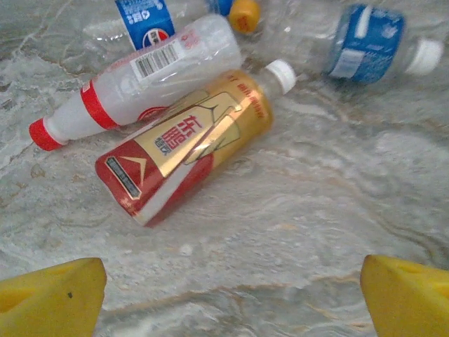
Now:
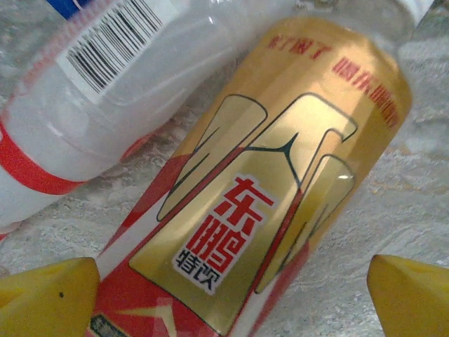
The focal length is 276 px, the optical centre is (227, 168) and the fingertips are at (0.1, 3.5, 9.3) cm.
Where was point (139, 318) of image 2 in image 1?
[130, 161]
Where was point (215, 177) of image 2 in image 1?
[181, 113]
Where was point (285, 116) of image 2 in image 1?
[215, 98]
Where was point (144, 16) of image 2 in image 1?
[172, 54]
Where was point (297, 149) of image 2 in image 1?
[216, 110]
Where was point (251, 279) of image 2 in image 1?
[183, 155]
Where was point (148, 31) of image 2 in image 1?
[172, 60]
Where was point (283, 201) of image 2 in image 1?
[206, 127]
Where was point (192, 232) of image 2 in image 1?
[165, 131]
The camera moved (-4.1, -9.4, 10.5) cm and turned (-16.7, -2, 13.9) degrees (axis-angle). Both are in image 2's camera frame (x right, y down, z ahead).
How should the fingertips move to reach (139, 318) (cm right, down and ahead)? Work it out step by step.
In image 1: (130, 161)
Lens distortion: small
Without the rotation = (130, 161) rotated by (16.7, 2, -13.9) degrees = (128, 103)
Disparity in y = 103 - 318 = -215 px
Pixels from centre = 103 - 168 = -65 px
Depth = (focal length * move down - pixels from centre * move ahead) / disparity = (276 * (-9.4) - (-65) * 10.5) / (-215) = (-2594.4 - (-682.5)) / (-215) = -1911.9 / (-215) = 8.9 cm
Right of the camera = (x - centre x) * depth / focal length = (139 - 227) * 8.9 / 276 = -2.8 cm
Down from the camera = (y - centre y) * depth / focal length = (318 - 168) * 8.9 / 276 = 4.8 cm
Offset = (right, down, depth) - fingertips = (-2.8, 4.8, 8.9) - (0.1, 3.5, 9.3) = (-2.9, 1.3, -0.4) cm
Between the fingers? maybe
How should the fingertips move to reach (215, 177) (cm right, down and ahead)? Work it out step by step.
In image 1: (181, 113)
Lens distortion: small
Without the rotation = (181, 113) rotated by (16.7, 2, -13.9) degrees = (163, 36)
Disparity in y = 36 - 177 = -141 px
Pixels from centre = 36 - 168 = -132 px
Depth = (focal length * move down - pixels from centre * move ahead) / disparity = (276 * (-9.4) - (-132) * 10.5) / (-141) = (-2594.4 - (-1386)) / (-141) = -1208.4 / (-141) = 8.6 cm
Right of the camera = (x - centre x) * depth / focal length = (215 - 227) * 8.6 / 276 = -0.4 cm
Down from the camera = (y - centre y) * depth / focal length = (177 - 168) * 8.6 / 276 = 0.3 cm
Offset = (right, down, depth) - fingertips = (-0.4, 0.3, 8.6) - (0.1, 3.5, 9.3) = (-0.5, -3.2, -0.7) cm
Between the fingers? no
